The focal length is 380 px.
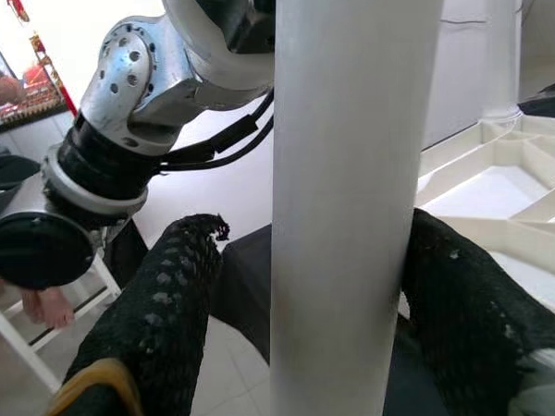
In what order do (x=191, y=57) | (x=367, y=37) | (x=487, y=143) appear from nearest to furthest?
(x=367, y=37) < (x=191, y=57) < (x=487, y=143)

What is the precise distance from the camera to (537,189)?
17.58 inches

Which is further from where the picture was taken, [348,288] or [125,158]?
[125,158]

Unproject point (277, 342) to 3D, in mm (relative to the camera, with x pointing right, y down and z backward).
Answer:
(0, 35, -98)

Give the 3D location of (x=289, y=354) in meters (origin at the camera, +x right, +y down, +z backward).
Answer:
(0.003, 0.036, -0.094)

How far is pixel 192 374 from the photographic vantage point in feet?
0.228

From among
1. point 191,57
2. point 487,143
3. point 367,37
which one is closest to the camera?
point 367,37

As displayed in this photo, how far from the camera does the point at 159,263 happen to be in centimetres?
7.4

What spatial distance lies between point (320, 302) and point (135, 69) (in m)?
0.167

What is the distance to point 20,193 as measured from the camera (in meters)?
0.246

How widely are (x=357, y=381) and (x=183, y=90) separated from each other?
0.520ft

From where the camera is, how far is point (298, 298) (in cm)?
8.6

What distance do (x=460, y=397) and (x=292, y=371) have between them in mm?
41

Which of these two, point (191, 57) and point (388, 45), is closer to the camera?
point (388, 45)

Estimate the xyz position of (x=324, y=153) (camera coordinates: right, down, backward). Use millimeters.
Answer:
(9, -11, -75)

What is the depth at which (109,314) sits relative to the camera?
0.062 metres

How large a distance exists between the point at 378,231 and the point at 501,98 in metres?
0.554

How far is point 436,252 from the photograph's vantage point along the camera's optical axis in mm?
78

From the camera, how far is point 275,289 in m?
0.094

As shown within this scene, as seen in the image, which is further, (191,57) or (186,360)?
(191,57)

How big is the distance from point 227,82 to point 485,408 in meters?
0.156

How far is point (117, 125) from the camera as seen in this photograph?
210 millimetres
